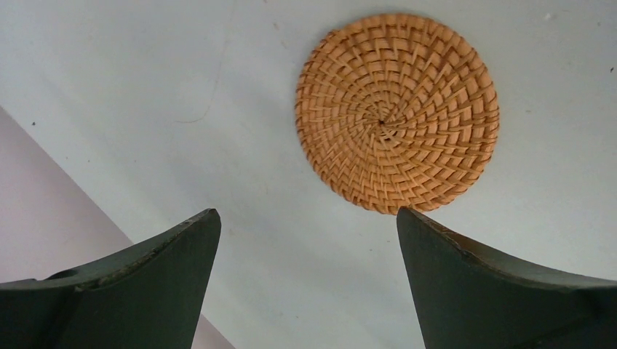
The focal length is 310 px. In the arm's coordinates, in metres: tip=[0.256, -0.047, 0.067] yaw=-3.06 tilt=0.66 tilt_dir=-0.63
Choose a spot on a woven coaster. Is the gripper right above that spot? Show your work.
Woven coaster: at (397, 109)
Going straight down, the gripper lands at: (350, 174)
Offset right in the picture: about 0.023 m
Offset up in the picture: about 0.042 m
Picture right, in the arm's axes = (cos(yaw), sin(yaw)) = (cos(-3.06), sin(-3.06)) = (-0.997, -0.082)
Picture up, in the arm's axes = (-sin(yaw), cos(yaw)) = (0.082, -0.997)
Move = offset right * picture right + offset up * picture up = 0.023 * (-0.997, -0.082) + 0.042 * (0.082, -0.997) = (-0.019, -0.044) m
New position = tip + move = (0.256, -0.047) + (-0.019, -0.044) = (0.237, -0.091) m
Length of the move = sqrt((-0.019)^2 + (-0.044)^2) = 0.048 m
Lined up (within 0.02 m)? 0.048 >= 0.02, so no
